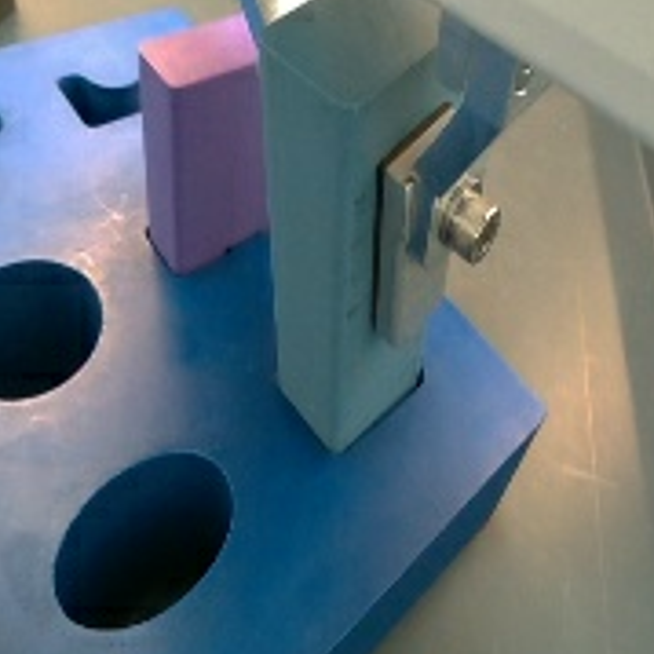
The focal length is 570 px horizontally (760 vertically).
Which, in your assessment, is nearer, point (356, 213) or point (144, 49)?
point (356, 213)

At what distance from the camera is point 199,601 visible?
0.140 m

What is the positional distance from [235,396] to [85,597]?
6.1cm

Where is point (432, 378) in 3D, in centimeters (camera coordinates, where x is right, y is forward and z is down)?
(3.5, 19.0, 1.3)

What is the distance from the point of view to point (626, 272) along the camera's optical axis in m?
0.319

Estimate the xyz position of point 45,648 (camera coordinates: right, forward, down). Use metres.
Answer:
(-0.066, 0.129, 0.056)

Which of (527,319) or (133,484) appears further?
(527,319)

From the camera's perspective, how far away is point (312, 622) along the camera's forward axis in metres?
0.141

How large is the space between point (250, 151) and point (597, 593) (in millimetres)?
176

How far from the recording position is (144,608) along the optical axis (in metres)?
0.184

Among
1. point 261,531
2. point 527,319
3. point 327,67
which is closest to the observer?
point 327,67

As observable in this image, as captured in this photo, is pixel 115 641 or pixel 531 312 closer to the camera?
pixel 115 641

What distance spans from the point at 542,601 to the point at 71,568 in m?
0.159

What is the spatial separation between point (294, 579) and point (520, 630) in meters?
0.096

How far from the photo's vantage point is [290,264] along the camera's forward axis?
0.486 ft

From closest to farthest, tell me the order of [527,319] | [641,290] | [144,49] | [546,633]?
[144,49], [546,633], [527,319], [641,290]

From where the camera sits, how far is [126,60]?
25.7cm

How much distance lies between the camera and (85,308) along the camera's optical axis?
0.666 feet

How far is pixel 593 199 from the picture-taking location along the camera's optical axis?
35.3cm

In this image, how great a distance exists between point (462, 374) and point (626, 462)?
10.5cm

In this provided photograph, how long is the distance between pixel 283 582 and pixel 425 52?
10.1 centimetres

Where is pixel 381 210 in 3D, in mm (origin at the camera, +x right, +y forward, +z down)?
(13, 132, -20)

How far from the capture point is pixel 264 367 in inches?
7.22
